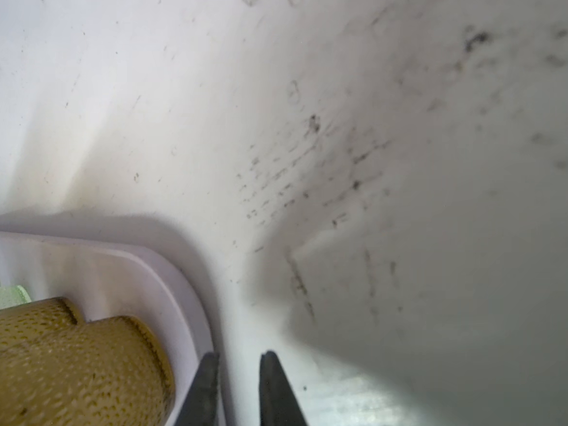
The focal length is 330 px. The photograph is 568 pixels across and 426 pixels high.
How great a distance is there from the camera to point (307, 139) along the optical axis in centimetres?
8.9

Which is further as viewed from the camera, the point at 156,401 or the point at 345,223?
the point at 156,401

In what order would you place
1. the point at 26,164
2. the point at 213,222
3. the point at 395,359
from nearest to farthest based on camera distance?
1. the point at 395,359
2. the point at 213,222
3. the point at 26,164

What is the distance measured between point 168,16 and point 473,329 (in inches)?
4.71

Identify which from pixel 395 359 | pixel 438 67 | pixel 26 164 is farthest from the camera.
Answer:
pixel 26 164

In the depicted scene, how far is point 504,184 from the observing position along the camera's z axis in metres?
0.070

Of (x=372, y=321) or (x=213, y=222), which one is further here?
(x=213, y=222)

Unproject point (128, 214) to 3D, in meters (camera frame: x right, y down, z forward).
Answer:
(-0.069, 0.001, 0.138)

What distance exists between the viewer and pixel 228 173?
4.12 inches

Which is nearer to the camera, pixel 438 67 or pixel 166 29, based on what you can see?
pixel 438 67

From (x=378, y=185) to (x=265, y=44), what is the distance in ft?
0.154

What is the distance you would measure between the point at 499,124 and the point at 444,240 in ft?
0.081

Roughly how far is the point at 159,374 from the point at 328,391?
0.070 meters

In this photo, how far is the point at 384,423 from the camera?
0.322 ft

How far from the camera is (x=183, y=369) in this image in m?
0.128

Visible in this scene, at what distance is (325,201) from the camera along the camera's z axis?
9.1cm

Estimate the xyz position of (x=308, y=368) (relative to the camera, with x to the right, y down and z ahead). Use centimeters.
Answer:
(0.7, 4.4, 10.8)

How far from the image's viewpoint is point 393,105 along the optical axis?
0.076m

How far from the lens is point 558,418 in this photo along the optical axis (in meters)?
0.077

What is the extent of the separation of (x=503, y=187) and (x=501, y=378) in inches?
1.53

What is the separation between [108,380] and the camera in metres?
0.116

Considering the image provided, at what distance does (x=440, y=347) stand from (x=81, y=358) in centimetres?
11.6

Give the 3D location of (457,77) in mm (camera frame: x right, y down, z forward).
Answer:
(34, -26, 69)
